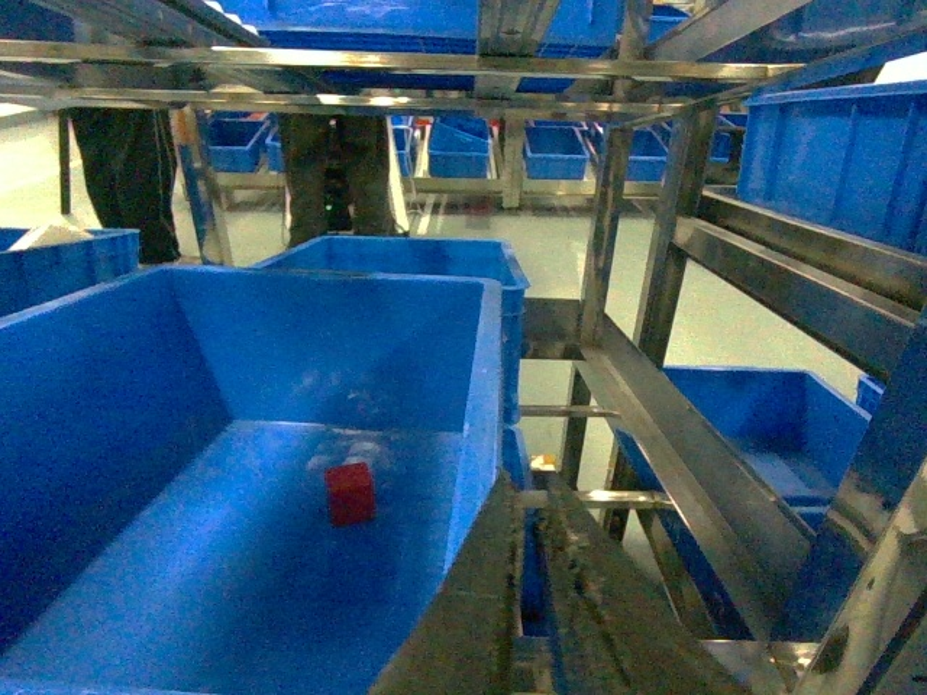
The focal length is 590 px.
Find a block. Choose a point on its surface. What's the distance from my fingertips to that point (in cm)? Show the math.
Where the fingertips would meet: at (529, 494), depth ≈ 10.1 cm
Block: at (349, 494), depth ≈ 47.1 cm
Forward = object depth - fingertip depth = 47.1 - 10.1 = 37.0 cm
Right of the fingertips ≈ -11.2 cm
Down from the fingertips ≈ 8.4 cm
Total distance = √(forward² + right² + down²) = √(37.0² + (-11.2)² + 8.4²) = 39.6 cm
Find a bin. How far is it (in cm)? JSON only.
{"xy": [481, 393], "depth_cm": 31.0}
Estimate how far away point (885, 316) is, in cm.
43.7
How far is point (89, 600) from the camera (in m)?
0.399
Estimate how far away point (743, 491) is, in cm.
51.1
